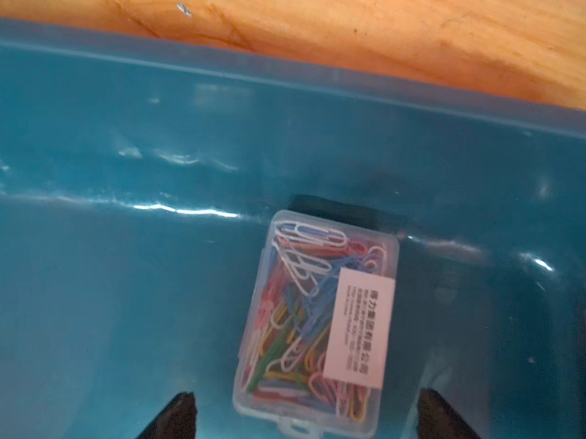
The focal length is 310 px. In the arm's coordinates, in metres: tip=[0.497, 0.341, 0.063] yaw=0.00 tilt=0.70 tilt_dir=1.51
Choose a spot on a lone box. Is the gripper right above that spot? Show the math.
Lone box: at (312, 325)
Going straight down, the gripper lands at: (304, 382)
Gap right in the image ≈ 0.002 m
Gap up in the image ≈ 0.022 m
Image right, in the arm's axes = (cos(yaw), sin(yaw)) = (cos(0.00), sin(0.00)) = (1.000, 0.000)
Image up, in the arm's axes = (-sin(yaw), cos(yaw)) = (0.000, 1.000)
Move = gap right × image right + gap up × image up = 0.002 × (1.000, 0.000) + 0.022 × (0.000, 1.000) = (0.002, 0.022) m
Target = tip + move = (0.497, 0.341) + (0.002, 0.022) = (0.499, 0.363) m
Distance to move = √(0.002² + 0.022²) = 0.022 m
Lined up (within 0.02 m)? 0.022 ≥ 0.02, so no
